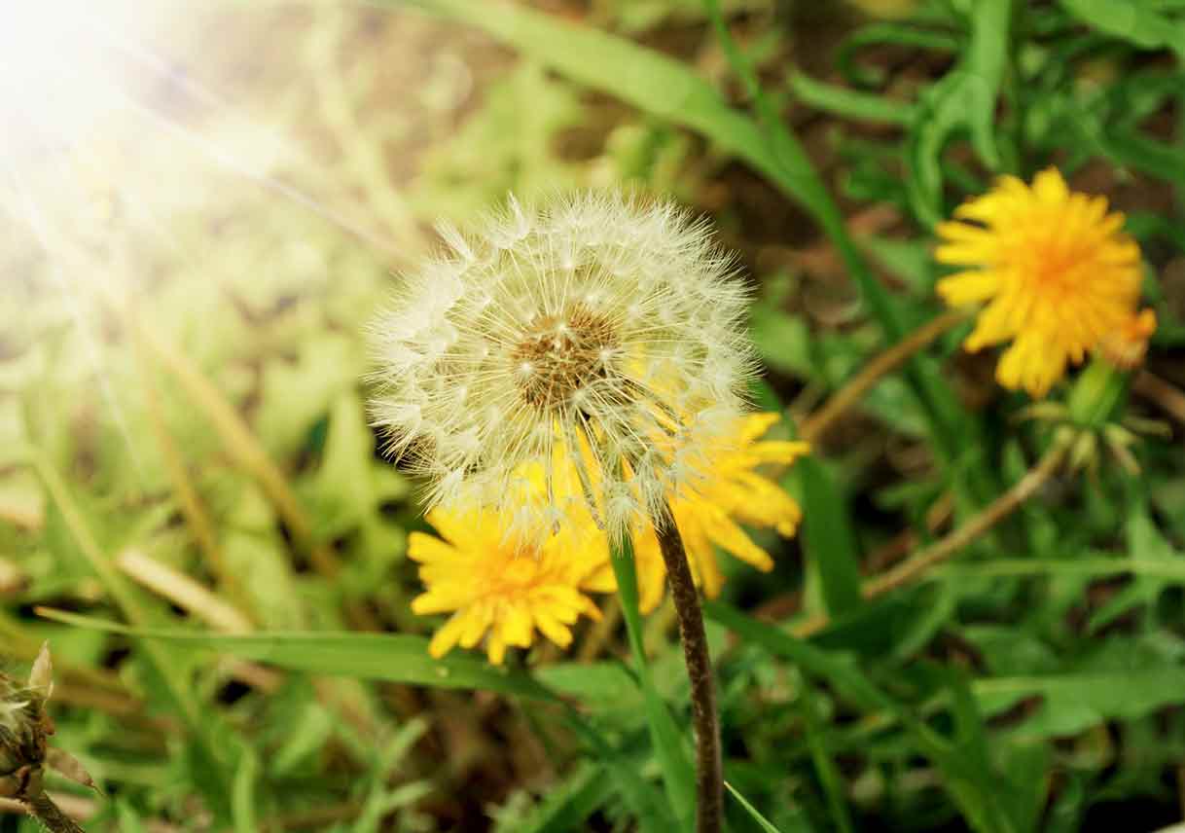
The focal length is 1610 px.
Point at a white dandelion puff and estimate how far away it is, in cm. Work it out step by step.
Pixel: (566, 360)
Edge pixels: (375, 414), (744, 307)
Size in the image = sqrt((744 - 375)**2 + (414 - 307)**2) = 384 px
True size ~ 4.2 cm
Distance = focal length * true size / size in the image = 1610 * 4.2 / 384 = 17.6 cm
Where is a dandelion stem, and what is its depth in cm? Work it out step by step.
Pixel: (957, 534)
Edge pixels: (799, 636), (1071, 445)
Size in the image = sqrt((1071 - 799)**2 + (636 - 445)**2) = 332 px
True size ~ 5.2 cm
Distance = focal length * true size / size in the image = 1610 * 5.2 / 332 = 25.2 cm
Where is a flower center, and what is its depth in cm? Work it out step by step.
Pixel: (563, 355)
Edge pixels: (520, 392), (608, 319)
Size in the image = sqrt((608 - 520)**2 + (392 - 319)**2) = 114 px
True size ~ 1.2 cm
Distance = focal length * true size / size in the image = 1610 * 1.2 / 114 = 16.9 cm
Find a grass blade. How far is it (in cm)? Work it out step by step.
Pixel: (341, 654)
Edge pixels: (39, 611), (555, 697)
Size in the image = sqrt((555 - 39)**2 + (697 - 611)**2) = 523 px
True size ~ 6.4 cm
Distance = focal length * true size / size in the image = 1610 * 6.4 / 523 = 19.7 cm
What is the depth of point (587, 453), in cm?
17.0
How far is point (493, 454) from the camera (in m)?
0.170
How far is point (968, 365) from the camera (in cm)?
33.5
